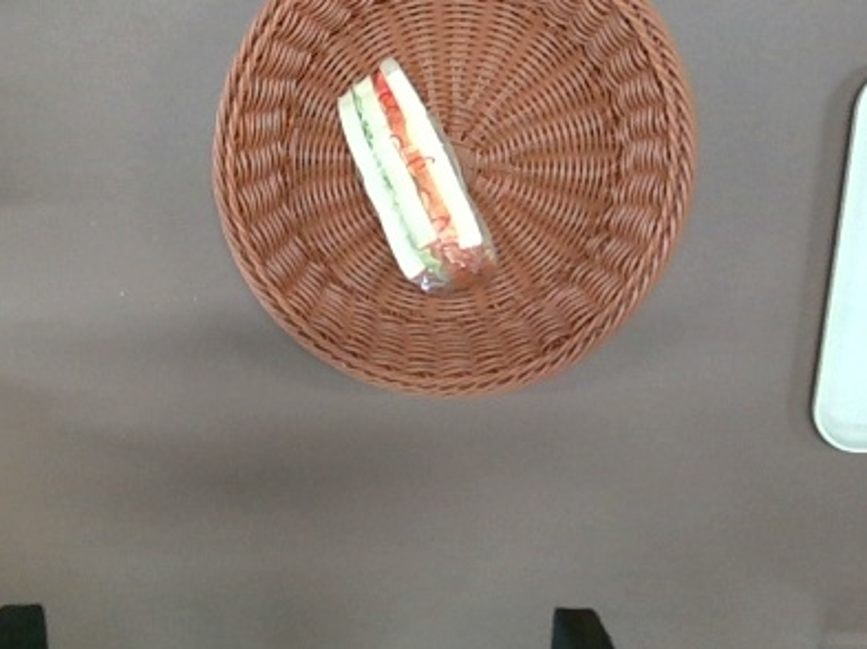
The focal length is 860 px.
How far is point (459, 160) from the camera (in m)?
0.555
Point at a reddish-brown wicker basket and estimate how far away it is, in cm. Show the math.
Location: (537, 54)
Edge pixels: (242, 45), (666, 257)
Apparent size = √((666 − 242)² + (257 − 45)²) = 474 px
Real size ≈ 28.9 cm
Distance = focal length × real size / apparent size = 860 × 28.9 / 474 = 52.4 cm
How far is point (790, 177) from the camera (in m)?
0.565
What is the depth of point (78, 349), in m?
0.628
